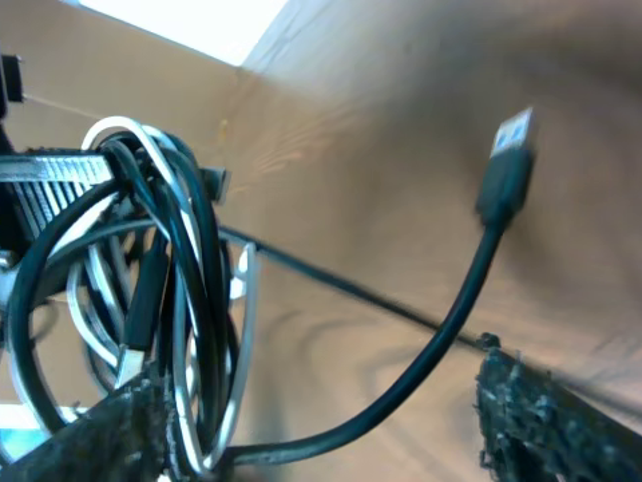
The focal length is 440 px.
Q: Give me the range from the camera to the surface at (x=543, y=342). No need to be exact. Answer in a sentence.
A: The distance between the lens and the surface at (x=543, y=342) is 8 inches.
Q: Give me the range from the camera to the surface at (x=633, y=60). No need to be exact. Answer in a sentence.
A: The distance between the lens and the surface at (x=633, y=60) is 8 inches.
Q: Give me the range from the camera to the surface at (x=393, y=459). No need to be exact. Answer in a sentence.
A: The distance between the lens and the surface at (x=393, y=459) is 11 inches.
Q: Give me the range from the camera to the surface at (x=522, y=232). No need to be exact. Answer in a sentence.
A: The distance between the lens and the surface at (x=522, y=232) is 9 inches.
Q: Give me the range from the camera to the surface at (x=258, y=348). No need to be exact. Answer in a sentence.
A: The distance between the lens and the surface at (x=258, y=348) is 21 inches.
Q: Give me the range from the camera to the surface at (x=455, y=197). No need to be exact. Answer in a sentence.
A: The distance between the lens and the surface at (x=455, y=197) is 11 inches.
